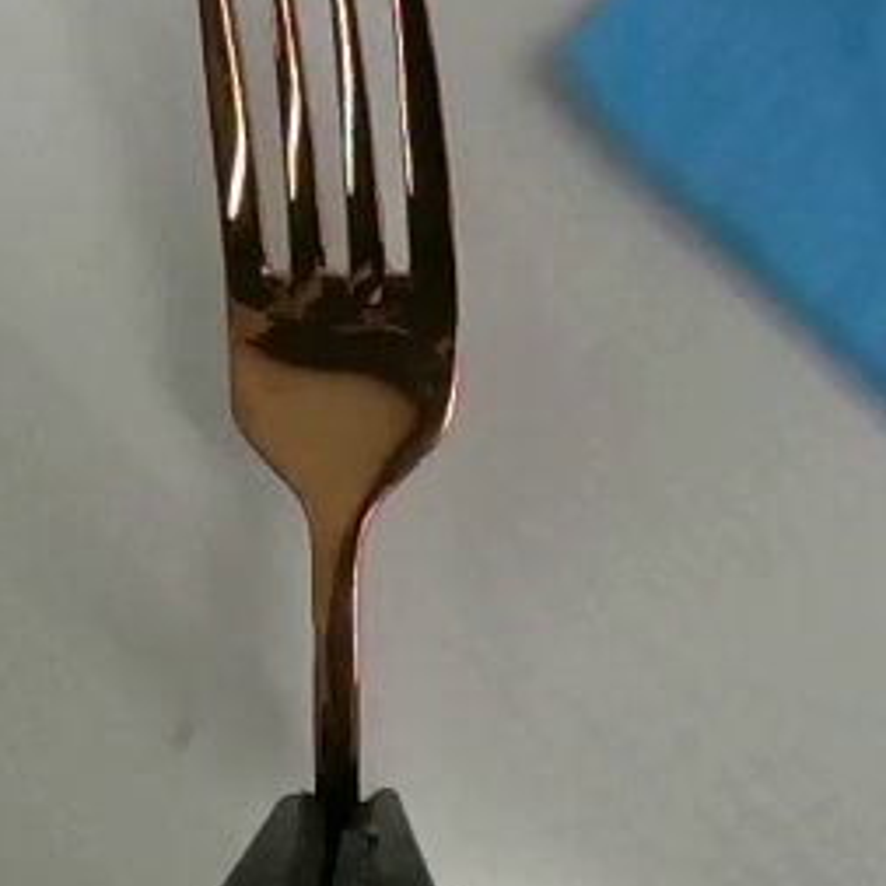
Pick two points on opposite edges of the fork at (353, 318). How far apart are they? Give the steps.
Physical size ~ 2.4 cm
Endpoints: (229, 329), (452, 310)
Size in pixels = sqrt((452 - 229)**2 + (329 - 310)**2) = 224 px
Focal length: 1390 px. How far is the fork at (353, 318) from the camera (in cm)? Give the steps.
Distance from the camera = focal length * physical size / size in pixels = 1390 * 2.4 / 224 = 14.9 cm
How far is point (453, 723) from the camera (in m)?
0.177
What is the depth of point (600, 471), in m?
0.168
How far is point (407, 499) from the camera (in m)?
0.172
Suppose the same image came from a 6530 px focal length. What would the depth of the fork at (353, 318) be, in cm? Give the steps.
Distance from the camera = focal length * physical size / size in pixels = 6530 * 2.4 / 224 = 70.0 cm
